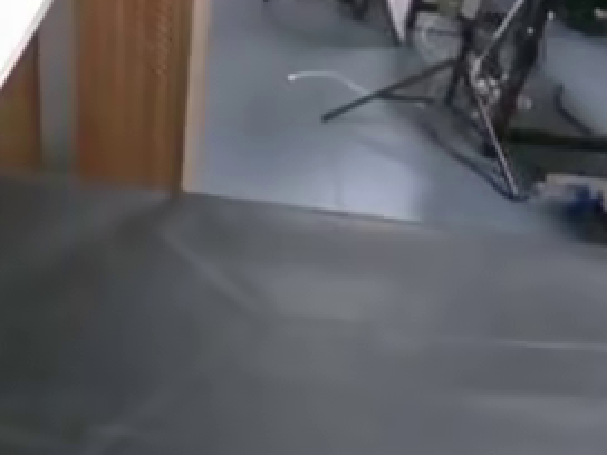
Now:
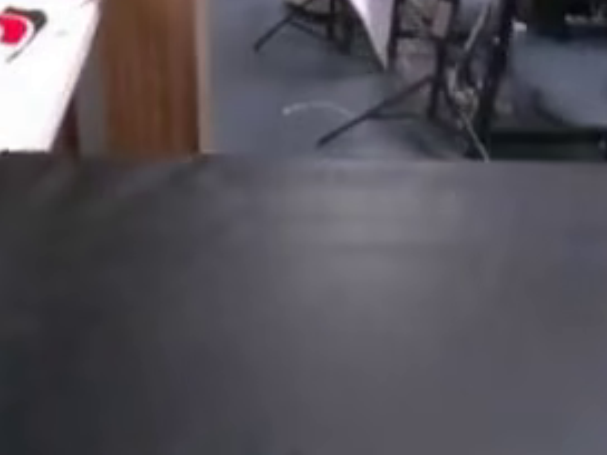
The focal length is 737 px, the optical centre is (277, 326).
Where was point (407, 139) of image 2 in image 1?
[418, 125]
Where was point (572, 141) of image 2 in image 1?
[592, 149]
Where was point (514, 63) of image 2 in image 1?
[542, 57]
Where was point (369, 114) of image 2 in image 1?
[381, 93]
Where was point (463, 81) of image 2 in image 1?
[486, 70]
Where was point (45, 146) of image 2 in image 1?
out of view
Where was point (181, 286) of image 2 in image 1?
out of view
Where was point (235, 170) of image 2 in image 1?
[221, 224]
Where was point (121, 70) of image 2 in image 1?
[99, 21]
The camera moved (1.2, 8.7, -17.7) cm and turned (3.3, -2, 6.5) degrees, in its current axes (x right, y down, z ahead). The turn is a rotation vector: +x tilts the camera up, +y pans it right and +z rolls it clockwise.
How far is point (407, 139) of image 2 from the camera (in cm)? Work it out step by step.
Match in image 1: (418, 125)
Lens distortion: small
With the camera's turn undone = (418, 125) rotated by (-3.3, 2, -6.5) degrees = (421, 153)
Disparity in x = 421 − 407 = 14 px
Pixels from centre = 421 − 277 = 144 px
Depth = (focal length × move right − pixels from centre × move ahead) ÷ disparity = (737 × 1.2 − 144 × (-17.7)) ÷ 14 = (884.4 − (-2548.8)) ÷ 14 = 3433.2 ÷ 14 = 245.2 cm
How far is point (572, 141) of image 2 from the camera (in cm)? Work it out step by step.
Match in image 1: (592, 149)
Lens distortion: small
With the camera's turn undone = (592, 149) rotated by (-3.3, 2, -6.5) degrees = (598, 155)
Disparity in x = 598 − 572 = 26 px
Pixels from centre = 598 − 277 = 321 px
Depth = (focal length × move right − pixels from centre × move ahead) ÷ disparity = (737 × 1.2 − 321 × (-17.7)) ÷ 26 = (884.4 − (-5681.7)) ÷ 26 = 6566.1 ÷ 26 = 252.5 cm
